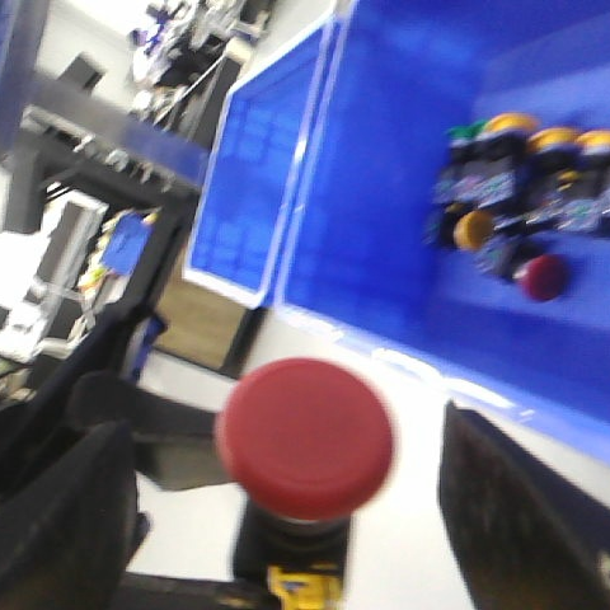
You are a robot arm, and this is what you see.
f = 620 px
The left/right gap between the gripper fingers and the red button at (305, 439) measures 3 millimetres to the right.
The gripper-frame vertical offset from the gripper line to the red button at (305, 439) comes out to 6 millimetres up.
